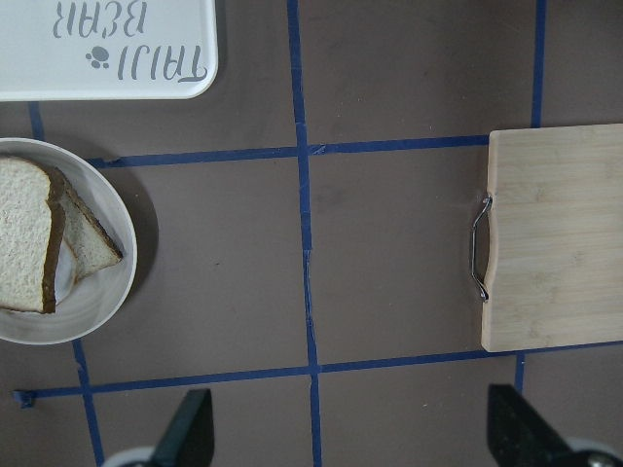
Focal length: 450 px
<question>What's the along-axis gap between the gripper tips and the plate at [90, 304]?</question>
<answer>28.6 cm</answer>
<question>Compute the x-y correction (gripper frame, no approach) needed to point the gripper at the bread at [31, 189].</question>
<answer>left by 26.1 cm; up by 7.0 cm</answer>
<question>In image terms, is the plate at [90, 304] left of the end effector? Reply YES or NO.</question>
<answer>YES</answer>
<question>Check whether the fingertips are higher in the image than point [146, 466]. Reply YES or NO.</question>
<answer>YES</answer>
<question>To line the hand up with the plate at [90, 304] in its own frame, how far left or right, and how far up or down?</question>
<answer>left by 23.5 cm; down by 4.4 cm</answer>
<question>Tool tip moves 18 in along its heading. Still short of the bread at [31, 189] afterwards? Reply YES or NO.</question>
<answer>NO</answer>
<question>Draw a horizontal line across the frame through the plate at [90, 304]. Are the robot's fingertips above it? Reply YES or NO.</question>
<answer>NO</answer>
